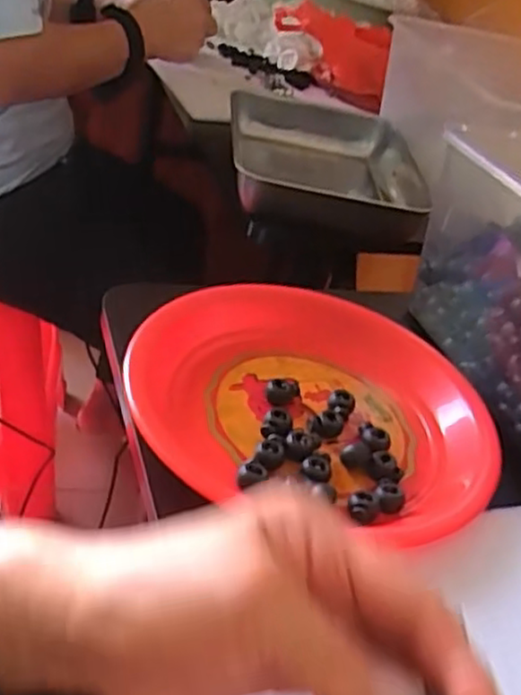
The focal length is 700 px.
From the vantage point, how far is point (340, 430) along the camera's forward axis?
43.5 cm

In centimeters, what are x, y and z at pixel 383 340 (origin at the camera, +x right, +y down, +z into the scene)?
(8.8, -0.5, 51.3)

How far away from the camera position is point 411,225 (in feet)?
2.210

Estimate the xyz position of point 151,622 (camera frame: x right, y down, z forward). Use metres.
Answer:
(-0.033, 0.083, 0.203)

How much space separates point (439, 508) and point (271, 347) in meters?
0.169

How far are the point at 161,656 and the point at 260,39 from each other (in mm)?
1099

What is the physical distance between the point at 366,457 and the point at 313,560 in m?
0.202

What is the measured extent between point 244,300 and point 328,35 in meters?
0.663

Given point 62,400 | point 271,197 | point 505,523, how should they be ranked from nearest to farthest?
point 505,523 → point 271,197 → point 62,400

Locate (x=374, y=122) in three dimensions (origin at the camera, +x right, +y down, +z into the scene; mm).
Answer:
(132, -262, 851)

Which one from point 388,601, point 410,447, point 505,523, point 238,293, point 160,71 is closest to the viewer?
point 388,601

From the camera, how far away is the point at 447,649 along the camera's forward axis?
0.672ft

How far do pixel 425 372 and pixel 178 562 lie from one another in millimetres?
318

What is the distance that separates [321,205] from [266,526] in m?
0.473

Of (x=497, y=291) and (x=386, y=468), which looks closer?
(x=386, y=468)

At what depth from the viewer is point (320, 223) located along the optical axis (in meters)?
0.678

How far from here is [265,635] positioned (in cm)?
20.0

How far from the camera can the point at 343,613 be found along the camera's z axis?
213 millimetres

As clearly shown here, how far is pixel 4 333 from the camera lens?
986mm

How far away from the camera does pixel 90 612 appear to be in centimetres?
20.8

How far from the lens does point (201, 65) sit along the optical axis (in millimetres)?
962

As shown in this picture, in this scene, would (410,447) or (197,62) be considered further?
(197,62)

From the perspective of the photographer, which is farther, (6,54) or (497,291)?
(6,54)
